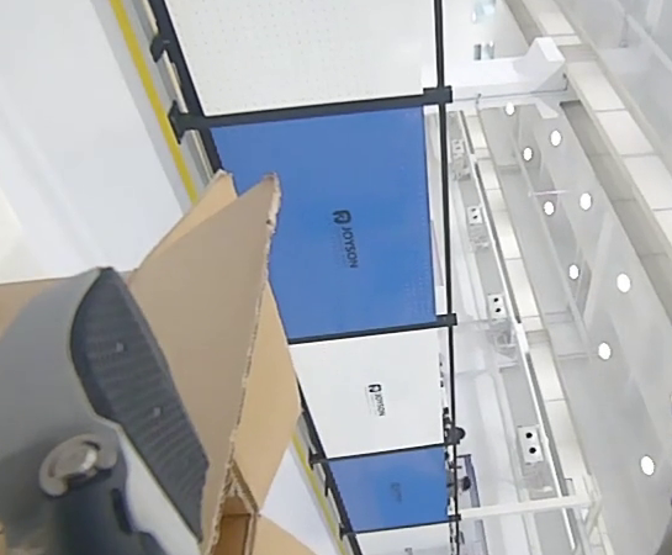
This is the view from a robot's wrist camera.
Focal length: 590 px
**Guess how far the spot at <125, 100> is from the lens.
1: 0.6 m
2: 1.2 m
3: 2.2 m
4: 4.1 m**
3

**Looking at this photo, what's the depth of the spot at <81, 80>?
1: 1.1 m
2: 1.9 m**
2

**Is it more than 3.7 m from the camera to the spot at <99, 106>?
1: No
2: Yes**
1

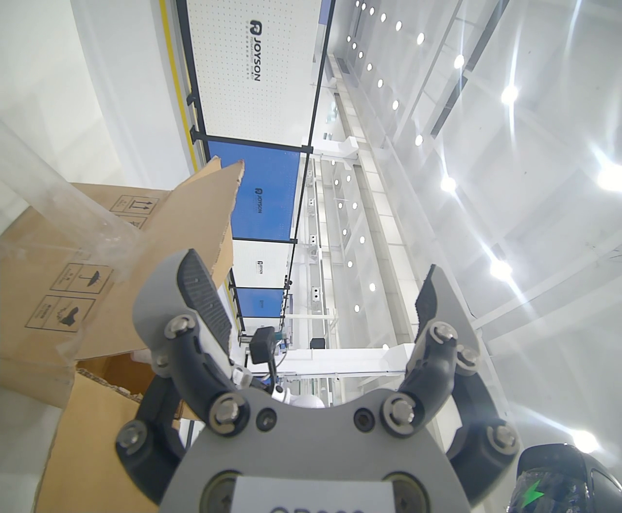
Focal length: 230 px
**Guess how far the spot at <541, 197> is from the lens.
1: 1.9 m
2: 3.6 m
3: 0.6 m
4: 1.0 m**
2

**Looking at this photo, what's the depth of the spot at <529, 382>?
1: 7.2 m
2: 3.8 m
3: 13.7 m
4: 26.1 m**
2

**Is it more than 10 m from the camera to the spot at <510, 383>?
1: No
2: Yes**
1

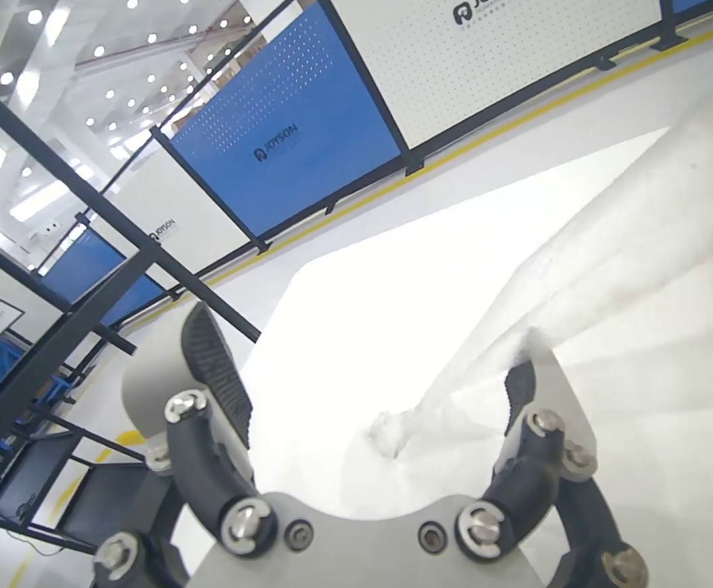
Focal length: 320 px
**Guess how far the spot at <449, 100> is from the lens.
1: 3.4 m
2: 1.9 m**
2

**Looking at this photo, what's the depth of the spot at <421, 243>?
1: 0.6 m
2: 0.3 m**
2

**Is it more than 0.9 m from the camera to the spot at <484, 91>?
1: Yes
2: No**
1

